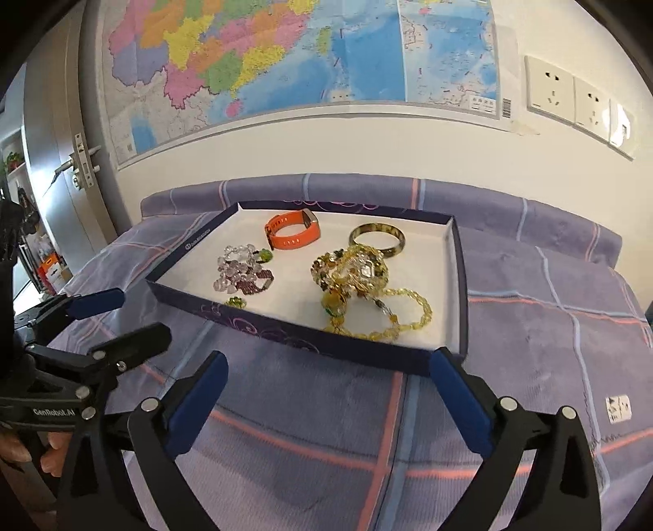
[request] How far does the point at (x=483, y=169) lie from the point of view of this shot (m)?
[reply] Around 0.278 meters.
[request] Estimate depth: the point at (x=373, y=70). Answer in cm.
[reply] Around 24.0 centimeters.
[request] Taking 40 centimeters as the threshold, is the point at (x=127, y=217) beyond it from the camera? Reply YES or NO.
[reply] YES.
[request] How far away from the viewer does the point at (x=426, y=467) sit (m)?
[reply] Around 0.103 meters.
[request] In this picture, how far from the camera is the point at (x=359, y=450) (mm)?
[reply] Around 118 millimeters.
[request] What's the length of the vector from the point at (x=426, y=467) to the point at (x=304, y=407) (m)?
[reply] Around 0.083 meters.
